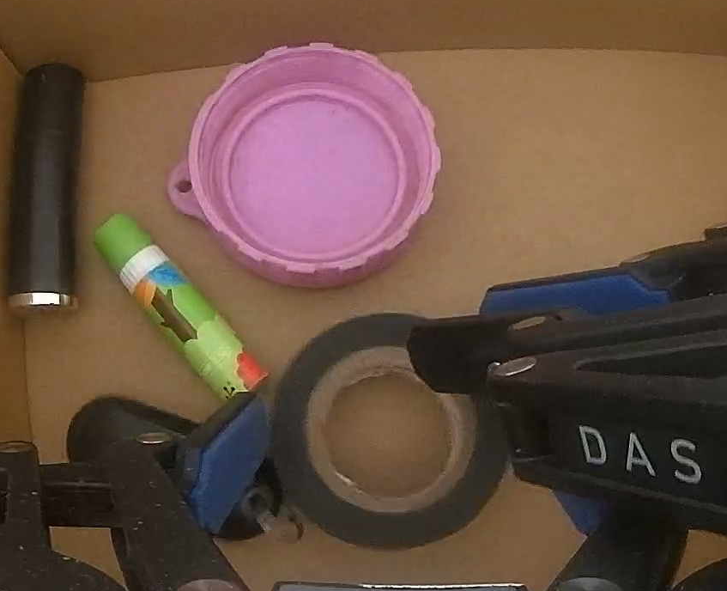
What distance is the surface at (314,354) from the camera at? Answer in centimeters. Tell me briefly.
From where the picture was taken, the surface at (314,354) is about 15.9 centimeters away.
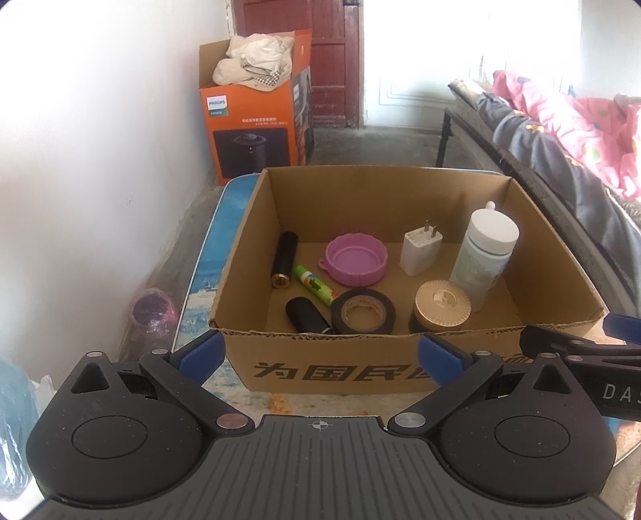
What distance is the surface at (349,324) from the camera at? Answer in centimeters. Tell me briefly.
From where the picture was taken, the surface at (349,324) is about 28.2 centimeters away.
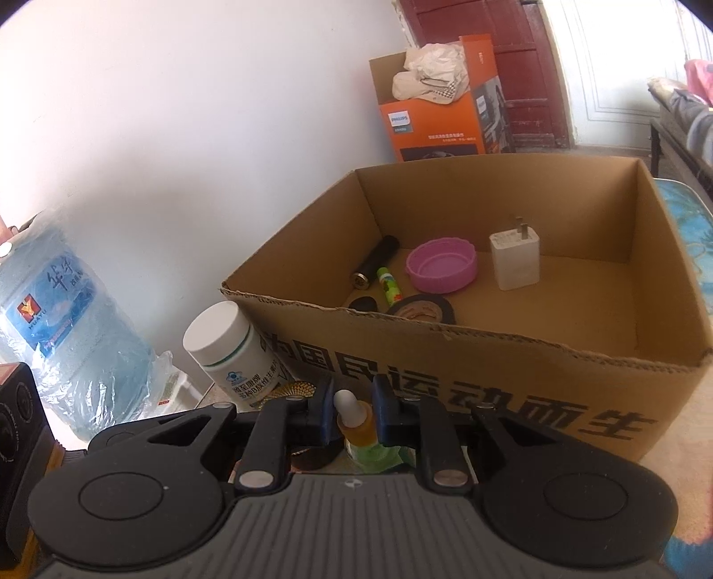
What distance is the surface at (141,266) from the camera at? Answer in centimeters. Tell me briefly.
From where the picture was taken, the surface at (141,266) is about 69.4 centimeters away.
